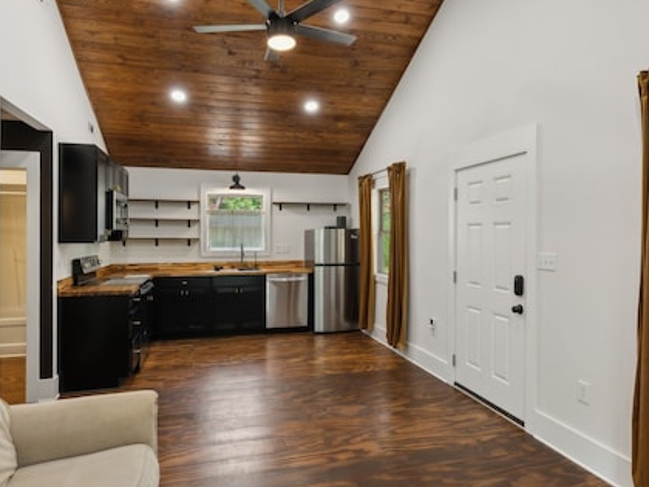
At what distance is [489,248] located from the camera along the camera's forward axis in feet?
12.0

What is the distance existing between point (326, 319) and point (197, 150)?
2911mm

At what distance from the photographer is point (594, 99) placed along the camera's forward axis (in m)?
2.69

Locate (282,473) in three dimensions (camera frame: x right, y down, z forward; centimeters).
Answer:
(-24, 132, 256)

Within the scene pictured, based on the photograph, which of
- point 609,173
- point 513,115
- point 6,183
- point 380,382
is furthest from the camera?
point 6,183

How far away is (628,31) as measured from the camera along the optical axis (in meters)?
2.49

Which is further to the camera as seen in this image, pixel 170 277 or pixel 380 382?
pixel 170 277

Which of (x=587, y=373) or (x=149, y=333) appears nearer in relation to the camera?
(x=587, y=373)

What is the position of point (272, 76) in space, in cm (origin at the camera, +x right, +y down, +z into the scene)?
(-56, -179, 499)

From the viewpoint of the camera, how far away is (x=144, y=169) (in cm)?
656

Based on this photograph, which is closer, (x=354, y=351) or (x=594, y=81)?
(x=594, y=81)

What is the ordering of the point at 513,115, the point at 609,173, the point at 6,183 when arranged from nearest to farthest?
1. the point at 609,173
2. the point at 513,115
3. the point at 6,183

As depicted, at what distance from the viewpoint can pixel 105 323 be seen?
3957 mm

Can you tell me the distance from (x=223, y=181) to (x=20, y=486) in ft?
18.1

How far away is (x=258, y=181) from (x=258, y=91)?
6.32ft

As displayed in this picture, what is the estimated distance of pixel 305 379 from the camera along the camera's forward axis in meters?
4.30

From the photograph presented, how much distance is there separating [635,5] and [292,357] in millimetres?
4145

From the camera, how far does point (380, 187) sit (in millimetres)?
5944

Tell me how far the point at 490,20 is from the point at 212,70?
2729 mm

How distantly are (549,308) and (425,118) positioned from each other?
244cm

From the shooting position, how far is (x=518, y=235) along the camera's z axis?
333 cm

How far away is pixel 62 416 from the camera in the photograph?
194cm

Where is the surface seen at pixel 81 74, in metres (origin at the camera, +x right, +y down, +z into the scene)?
(-2.46, -1.69, 4.69)
